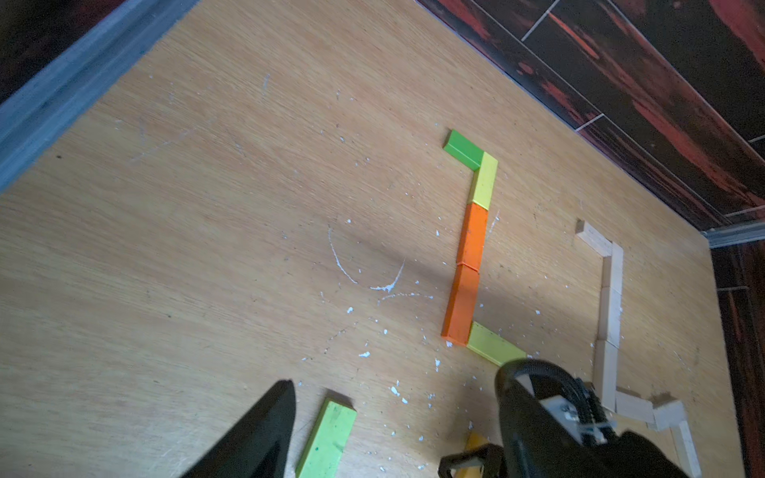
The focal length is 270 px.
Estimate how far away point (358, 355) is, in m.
0.277
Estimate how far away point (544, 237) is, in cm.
44.1
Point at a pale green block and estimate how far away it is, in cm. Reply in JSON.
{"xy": [487, 344], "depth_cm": 33.2}
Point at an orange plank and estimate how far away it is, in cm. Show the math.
Position in the image: (476, 214)
Opposite edges: (467, 265), (478, 205)
Span in the image = √((478 − 467)² + (265 − 205)²) = 61 px
Actual span ≈ 8.5 cm
Depth = focal length × actual span ÷ span in the image = 270 × 8.5 ÷ 61 = 37.6 cm
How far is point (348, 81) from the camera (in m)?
0.358
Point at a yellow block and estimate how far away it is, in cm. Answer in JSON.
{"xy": [482, 188], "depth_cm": 39.2}
